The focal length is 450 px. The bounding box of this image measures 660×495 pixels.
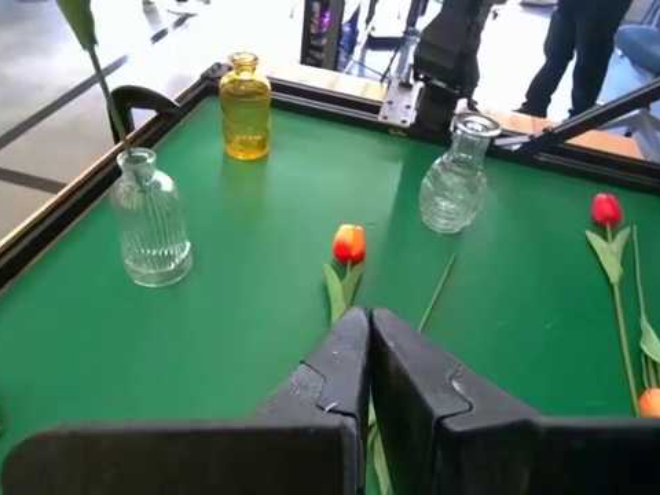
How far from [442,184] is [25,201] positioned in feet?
5.639

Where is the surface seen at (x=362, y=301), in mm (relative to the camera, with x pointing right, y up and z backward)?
(32, -54, -446)

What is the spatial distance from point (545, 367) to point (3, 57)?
3107mm

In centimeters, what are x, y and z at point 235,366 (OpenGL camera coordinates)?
(-8.1, -10.2, -37.9)

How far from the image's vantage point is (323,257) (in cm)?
48.5

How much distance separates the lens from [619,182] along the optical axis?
66.2cm

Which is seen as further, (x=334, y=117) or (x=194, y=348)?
(x=334, y=117)

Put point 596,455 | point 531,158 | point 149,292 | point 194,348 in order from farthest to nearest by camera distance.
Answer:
1. point 531,158
2. point 149,292
3. point 194,348
4. point 596,455

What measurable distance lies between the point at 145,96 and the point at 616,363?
25.63 inches

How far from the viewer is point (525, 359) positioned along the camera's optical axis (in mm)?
420

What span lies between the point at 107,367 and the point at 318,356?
1.143 feet

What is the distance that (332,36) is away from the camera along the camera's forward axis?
191.7 centimetres

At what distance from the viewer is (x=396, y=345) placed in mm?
82

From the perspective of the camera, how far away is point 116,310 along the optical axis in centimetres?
40.3

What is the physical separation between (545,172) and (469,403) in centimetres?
68.8

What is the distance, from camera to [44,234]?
1.464ft

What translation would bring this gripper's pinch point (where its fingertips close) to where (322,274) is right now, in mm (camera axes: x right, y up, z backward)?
(-17, -8, -359)

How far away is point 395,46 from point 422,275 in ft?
8.556

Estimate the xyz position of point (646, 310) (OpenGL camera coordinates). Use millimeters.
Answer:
(348, -69, -487)

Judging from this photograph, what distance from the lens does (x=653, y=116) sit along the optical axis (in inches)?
104.98

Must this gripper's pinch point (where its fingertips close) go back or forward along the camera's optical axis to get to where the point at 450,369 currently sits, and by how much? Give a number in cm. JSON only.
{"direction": "back", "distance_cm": 3.8}

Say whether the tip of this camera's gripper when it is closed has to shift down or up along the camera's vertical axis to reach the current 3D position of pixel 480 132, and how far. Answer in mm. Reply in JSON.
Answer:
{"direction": "up", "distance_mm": 139}

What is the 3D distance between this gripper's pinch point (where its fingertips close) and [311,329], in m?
0.312

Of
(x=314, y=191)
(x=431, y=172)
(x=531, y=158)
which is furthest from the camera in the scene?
(x=531, y=158)

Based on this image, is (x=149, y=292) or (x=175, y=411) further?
(x=149, y=292)

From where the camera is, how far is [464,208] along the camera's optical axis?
51.0 centimetres

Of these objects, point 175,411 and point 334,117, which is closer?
point 175,411
